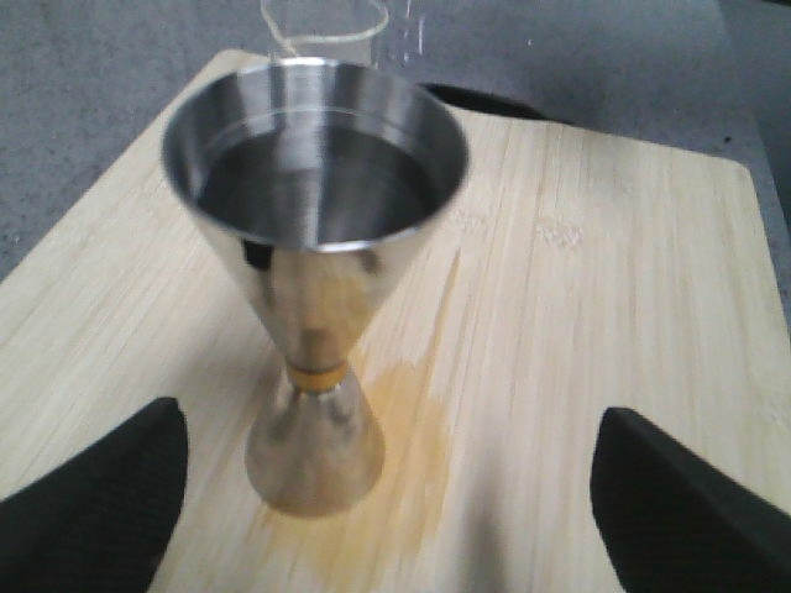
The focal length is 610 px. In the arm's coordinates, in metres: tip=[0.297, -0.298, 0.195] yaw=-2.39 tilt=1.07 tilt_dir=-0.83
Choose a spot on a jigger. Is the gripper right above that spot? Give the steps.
Jigger: pixel (315, 310)
Going straight down, the gripper lands at: (377, 551)
Gap right in the picture ≈ -0.015 m
Gap up in the picture ≈ 0.010 m
Picture right, in the arm's axes = (cos(yaw), sin(yaw)) = (cos(-2.39), sin(-2.39)) = (-0.731, -0.683)
Picture up, in the arm's axes = (-sin(yaw), cos(yaw)) = (0.683, -0.731)
Move = gap right × picture right + gap up × picture up = -0.015 × (-0.731, -0.683) + 0.010 × (0.683, -0.731) = (0.018, 0.003) m
New position = tip + move = (0.297, -0.298) + (0.018, 0.003) = (0.315, -0.295) m
Length of the move = √(0.018² + 0.003²) = 0.018 m
Lined up (within 0.02 m)? 0.018 < 0.02, so yes
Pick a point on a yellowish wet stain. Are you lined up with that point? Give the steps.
Yellowish wet stain: pixel (408, 421)
Going straight down, the gripper lands at: (377, 551)
Gap right in the picture ≈ 0.009 m
Gap up in the picture ≈ 0.039 m
Picture right, in the arm's axes = (cos(yaw), sin(yaw)) = (cos(-2.39), sin(-2.39)) = (-0.731, -0.683)
Picture up, in the arm's axes = (-sin(yaw), cos(yaw)) = (0.683, -0.731)
Move = gap right × picture right + gap up × picture up = 0.009 × (-0.731, -0.683) + 0.039 × (0.683, -0.731) = (0.020, -0.035) m
New position = tip + move = (0.297, -0.298) + (0.020, -0.035) = (0.317, -0.333) m
Length of the move = √(0.020² + (-0.035)²) = 0.040 m
Lined up (within 0.02 m)? 0.040 ≥ 0.02, so no
